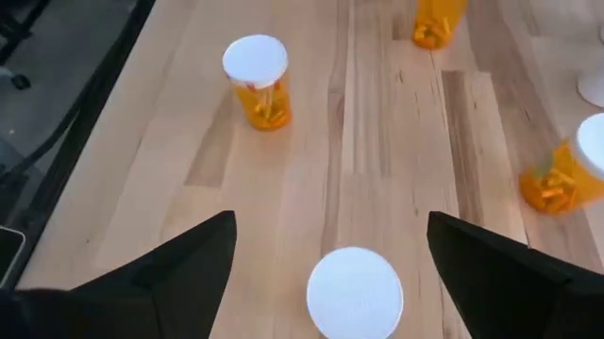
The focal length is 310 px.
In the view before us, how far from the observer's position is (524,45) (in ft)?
0.957

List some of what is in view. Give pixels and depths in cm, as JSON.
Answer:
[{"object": "counter", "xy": [396, 141], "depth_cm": 25.3}]

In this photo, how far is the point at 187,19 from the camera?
1.123 ft

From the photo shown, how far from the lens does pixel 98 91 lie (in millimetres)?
299

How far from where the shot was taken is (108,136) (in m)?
0.275

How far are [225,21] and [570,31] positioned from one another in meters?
0.352

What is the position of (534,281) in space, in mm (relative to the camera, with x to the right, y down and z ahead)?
(47, 23, 62)

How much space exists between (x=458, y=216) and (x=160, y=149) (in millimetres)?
247

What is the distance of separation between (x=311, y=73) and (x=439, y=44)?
4.99 inches

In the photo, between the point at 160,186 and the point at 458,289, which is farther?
the point at 160,186

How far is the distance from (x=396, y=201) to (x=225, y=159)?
0.142 meters

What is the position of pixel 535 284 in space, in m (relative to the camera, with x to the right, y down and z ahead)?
(0.047, 0.024, 0.062)

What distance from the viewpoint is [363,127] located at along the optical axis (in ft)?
0.859

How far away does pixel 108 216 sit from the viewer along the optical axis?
0.240 m

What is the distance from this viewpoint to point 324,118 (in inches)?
10.57

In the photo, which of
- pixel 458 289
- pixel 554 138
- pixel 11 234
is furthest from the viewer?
pixel 554 138

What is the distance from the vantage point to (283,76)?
0.729ft

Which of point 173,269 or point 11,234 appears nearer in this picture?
point 173,269
